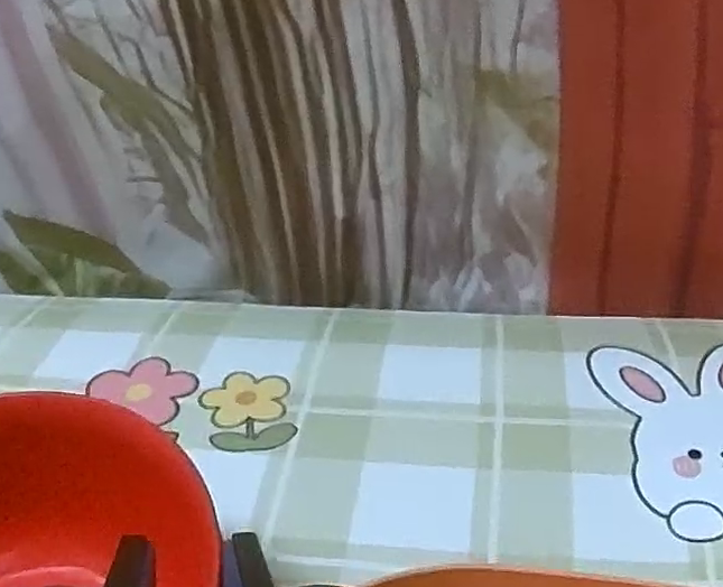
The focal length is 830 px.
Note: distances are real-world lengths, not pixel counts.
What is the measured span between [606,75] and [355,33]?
9.0 centimetres

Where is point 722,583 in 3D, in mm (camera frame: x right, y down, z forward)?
(104, 77, 211)

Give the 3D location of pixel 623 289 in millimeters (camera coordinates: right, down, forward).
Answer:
(110, -3, 339)

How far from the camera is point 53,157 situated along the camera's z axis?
0.341 m

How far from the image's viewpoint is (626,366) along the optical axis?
0.948 ft

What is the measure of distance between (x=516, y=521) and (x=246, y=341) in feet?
0.417

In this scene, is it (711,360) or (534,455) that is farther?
(711,360)

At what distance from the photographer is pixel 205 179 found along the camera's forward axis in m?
0.343

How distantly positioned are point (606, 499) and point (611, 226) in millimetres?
122

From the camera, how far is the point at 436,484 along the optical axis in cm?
24.8

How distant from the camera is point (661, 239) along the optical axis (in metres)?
0.320

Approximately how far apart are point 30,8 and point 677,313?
28.5 centimetres

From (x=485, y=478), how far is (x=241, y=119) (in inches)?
6.51

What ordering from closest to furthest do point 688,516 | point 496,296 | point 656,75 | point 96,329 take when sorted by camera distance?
point 688,516 → point 656,75 → point 96,329 → point 496,296

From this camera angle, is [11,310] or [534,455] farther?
[11,310]

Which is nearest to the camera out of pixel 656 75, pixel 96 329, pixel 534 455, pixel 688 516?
pixel 688 516

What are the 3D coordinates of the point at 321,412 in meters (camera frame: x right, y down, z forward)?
(-0.013, 0.039, 0.276)

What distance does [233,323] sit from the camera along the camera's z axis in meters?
0.326

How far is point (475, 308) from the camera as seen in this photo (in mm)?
363

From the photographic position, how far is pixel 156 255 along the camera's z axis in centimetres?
37.6

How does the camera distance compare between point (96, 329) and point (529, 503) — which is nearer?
point (529, 503)

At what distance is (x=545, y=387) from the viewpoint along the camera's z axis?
0.282 meters

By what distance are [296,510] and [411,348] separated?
0.275 feet
